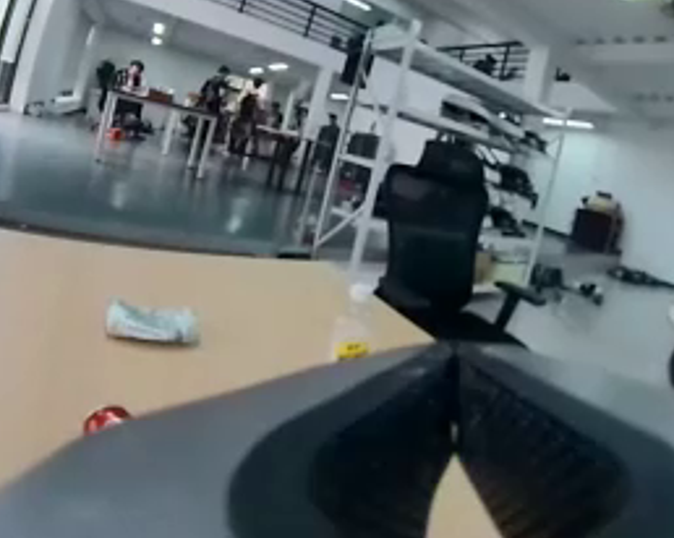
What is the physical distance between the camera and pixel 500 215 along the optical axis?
3.21 meters

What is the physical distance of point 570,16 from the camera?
8.581 ft

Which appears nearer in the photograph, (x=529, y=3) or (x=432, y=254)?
(x=432, y=254)

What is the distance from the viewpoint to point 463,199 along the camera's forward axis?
1507mm

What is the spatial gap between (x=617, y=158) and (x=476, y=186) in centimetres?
439.5

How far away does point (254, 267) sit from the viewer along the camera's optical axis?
101.3 cm

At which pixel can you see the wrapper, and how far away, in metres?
[150,322], 0.612 metres

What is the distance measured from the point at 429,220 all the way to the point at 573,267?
395.1cm

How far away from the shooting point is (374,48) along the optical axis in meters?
2.40

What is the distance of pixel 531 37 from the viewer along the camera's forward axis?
2894 millimetres

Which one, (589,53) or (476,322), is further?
(589,53)

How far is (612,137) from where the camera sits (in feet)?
14.03

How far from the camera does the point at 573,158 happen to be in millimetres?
4785

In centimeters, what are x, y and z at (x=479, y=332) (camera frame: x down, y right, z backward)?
(25.2, 50.7, -141.1)

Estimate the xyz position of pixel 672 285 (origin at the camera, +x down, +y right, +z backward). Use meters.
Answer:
(0.509, 4.358, -4.139)

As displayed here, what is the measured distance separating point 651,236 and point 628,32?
9.701 feet

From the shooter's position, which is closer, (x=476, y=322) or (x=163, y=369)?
(x=163, y=369)

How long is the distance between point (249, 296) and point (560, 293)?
12.181 ft
